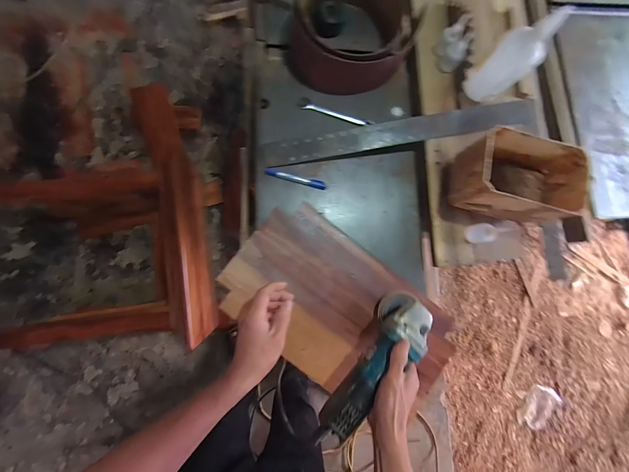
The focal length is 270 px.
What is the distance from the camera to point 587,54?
0.910m

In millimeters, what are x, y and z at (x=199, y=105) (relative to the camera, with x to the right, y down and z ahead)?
(-562, -636, 1314)

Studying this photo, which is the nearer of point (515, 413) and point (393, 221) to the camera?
point (393, 221)

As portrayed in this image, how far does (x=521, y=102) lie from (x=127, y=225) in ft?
4.938

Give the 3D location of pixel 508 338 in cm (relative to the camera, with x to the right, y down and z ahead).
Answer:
(115.0, 60.7, 159.2)

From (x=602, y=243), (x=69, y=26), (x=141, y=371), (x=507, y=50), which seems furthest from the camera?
(x=602, y=243)

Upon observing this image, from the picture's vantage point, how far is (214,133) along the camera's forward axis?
1.281 meters

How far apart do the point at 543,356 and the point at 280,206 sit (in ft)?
6.447

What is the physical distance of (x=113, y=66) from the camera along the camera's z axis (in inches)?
51.29

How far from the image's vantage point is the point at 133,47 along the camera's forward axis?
1338 mm

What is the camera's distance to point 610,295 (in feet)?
5.642

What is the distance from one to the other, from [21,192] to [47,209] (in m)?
0.133

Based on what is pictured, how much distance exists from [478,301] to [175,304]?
1621mm

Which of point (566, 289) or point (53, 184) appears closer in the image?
point (53, 184)

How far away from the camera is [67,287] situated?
117.5 cm

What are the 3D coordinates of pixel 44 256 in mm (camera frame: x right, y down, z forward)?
(-1089, 85, 1085)

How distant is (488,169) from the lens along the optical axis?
439 mm

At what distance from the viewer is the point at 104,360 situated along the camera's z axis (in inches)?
45.44

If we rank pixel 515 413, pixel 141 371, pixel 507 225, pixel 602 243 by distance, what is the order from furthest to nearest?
1. pixel 602 243
2. pixel 515 413
3. pixel 141 371
4. pixel 507 225

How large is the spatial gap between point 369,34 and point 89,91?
4.737ft

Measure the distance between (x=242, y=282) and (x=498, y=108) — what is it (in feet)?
2.157

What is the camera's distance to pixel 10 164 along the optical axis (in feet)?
4.126

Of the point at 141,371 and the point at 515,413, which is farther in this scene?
the point at 515,413
